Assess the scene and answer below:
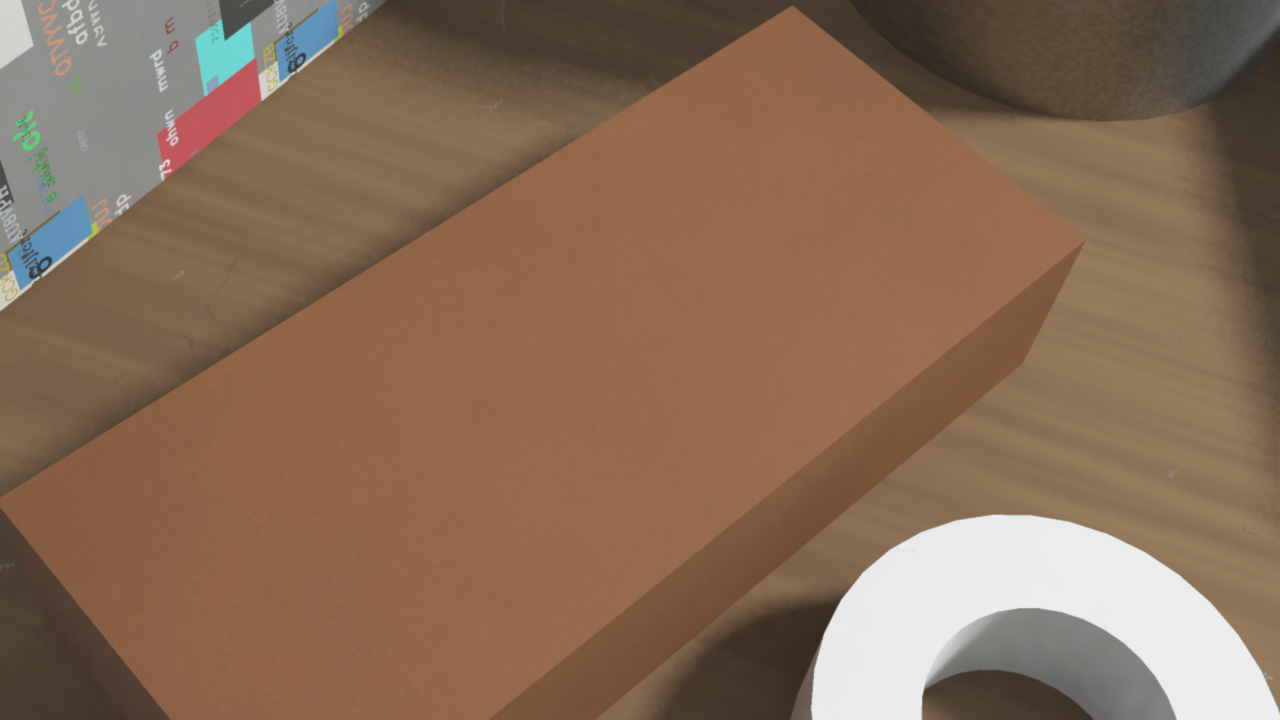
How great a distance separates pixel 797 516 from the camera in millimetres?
220

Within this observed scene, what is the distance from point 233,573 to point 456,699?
30mm

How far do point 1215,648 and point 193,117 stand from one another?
6.50 inches

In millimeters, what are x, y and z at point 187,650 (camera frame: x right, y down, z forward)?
(-50, 32, 184)

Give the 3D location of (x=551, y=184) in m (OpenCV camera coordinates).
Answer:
(-0.012, -0.024, 0.226)

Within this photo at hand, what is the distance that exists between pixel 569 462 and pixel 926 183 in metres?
0.069

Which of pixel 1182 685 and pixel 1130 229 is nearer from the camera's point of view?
pixel 1182 685

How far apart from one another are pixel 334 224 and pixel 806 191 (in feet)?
0.247

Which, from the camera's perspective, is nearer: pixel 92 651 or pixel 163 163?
pixel 92 651

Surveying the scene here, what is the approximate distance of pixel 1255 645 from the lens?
0.232 metres

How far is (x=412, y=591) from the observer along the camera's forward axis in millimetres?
190

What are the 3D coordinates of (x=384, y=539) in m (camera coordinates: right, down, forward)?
(-0.030, 0.021, 0.194)

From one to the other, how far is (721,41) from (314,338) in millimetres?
110

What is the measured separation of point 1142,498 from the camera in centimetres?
24.4

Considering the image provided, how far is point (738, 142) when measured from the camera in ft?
0.768

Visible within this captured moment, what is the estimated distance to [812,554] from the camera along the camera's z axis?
233mm

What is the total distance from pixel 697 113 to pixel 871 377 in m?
0.049

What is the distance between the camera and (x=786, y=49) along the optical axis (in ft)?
0.805

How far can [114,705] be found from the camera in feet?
0.692

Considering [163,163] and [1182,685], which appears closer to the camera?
[1182,685]

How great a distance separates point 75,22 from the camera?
221 millimetres
